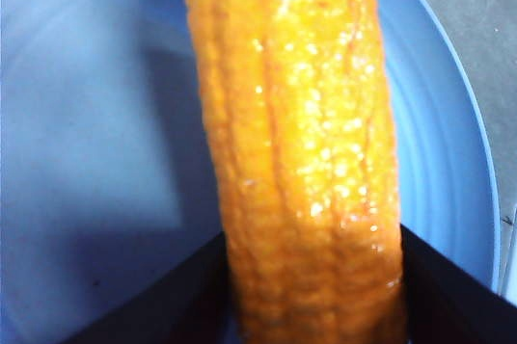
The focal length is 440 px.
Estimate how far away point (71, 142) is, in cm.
14.8
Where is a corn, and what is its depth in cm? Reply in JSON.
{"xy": [300, 150], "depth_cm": 9.4}
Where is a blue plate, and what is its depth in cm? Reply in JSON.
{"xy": [88, 142], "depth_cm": 15.1}
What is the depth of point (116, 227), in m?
0.149
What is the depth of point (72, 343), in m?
0.071
